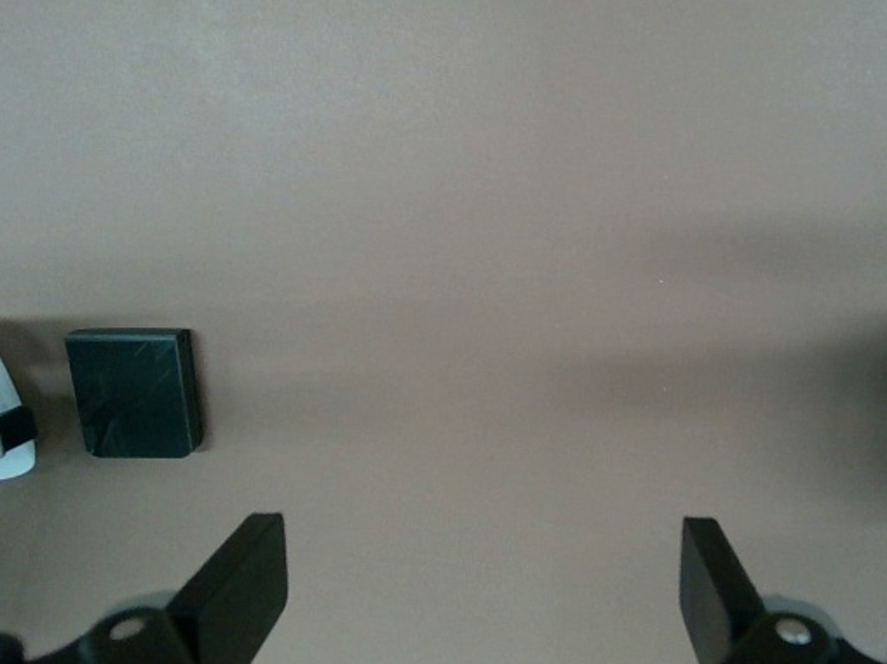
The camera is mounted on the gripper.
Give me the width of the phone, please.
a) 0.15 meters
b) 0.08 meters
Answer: b
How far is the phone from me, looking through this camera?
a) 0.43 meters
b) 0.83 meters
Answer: a
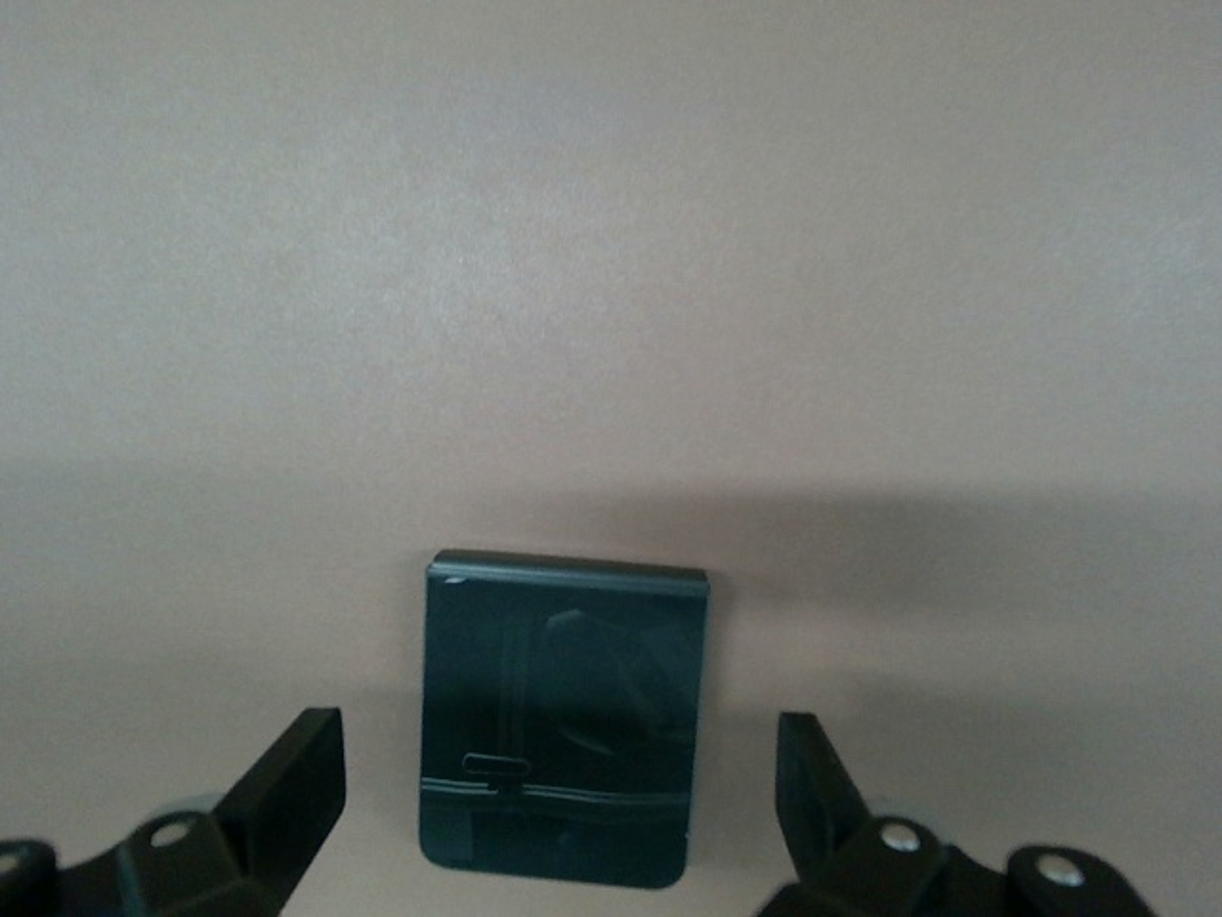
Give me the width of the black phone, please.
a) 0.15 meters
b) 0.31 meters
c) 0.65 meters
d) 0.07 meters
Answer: d
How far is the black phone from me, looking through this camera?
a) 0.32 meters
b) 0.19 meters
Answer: b
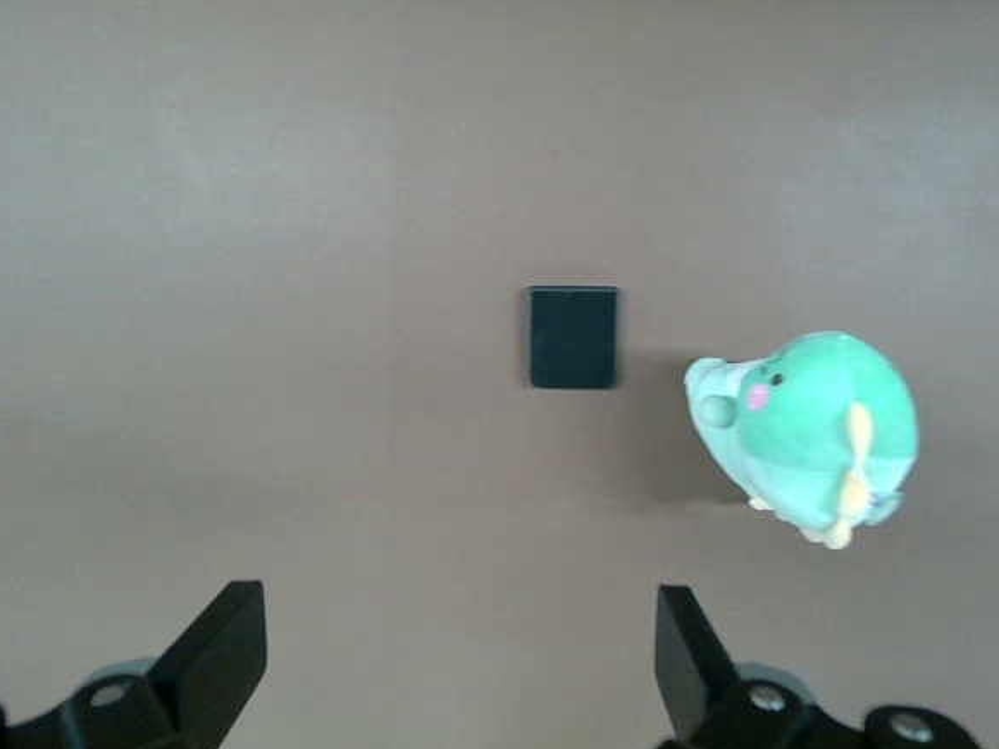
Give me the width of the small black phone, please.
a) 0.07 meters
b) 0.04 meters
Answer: a
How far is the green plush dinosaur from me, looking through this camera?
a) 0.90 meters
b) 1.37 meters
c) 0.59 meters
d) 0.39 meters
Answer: d
